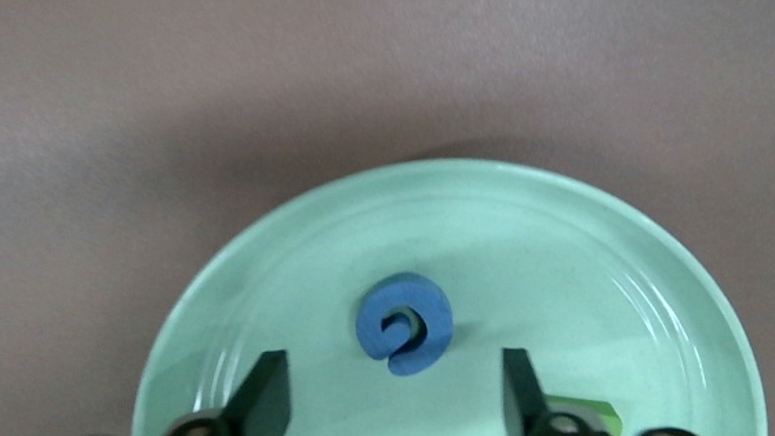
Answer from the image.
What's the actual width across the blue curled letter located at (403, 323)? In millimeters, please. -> I'd say 33 mm.
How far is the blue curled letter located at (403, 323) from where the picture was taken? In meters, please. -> Depth: 0.175 m.
